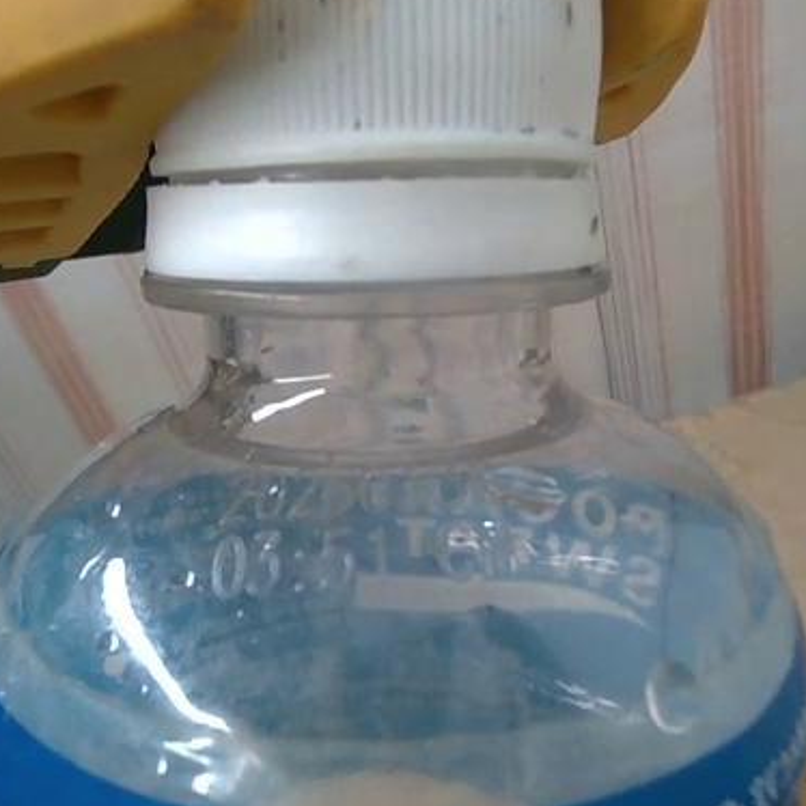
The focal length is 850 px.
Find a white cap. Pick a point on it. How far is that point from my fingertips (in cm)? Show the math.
Where the fingertips would meet: pixel (400, 768), depth ≈ 9.4 cm
White cap: pixel (391, 132), depth ≈ 4.9 cm
Forward = object depth − fingertip depth = 4.9 − 9.4 = -4.5 cm
Right of the fingertips ≈ -0.1 cm
Down from the fingertips ≈ -5.3 cm
Distance = √(forward² + right² + down²) = √((-4.5)² + (-0.1)² + (-5.3)²) = 7.0 cm
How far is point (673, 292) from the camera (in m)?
0.670
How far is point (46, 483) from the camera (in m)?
0.686
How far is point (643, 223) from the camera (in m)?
0.635
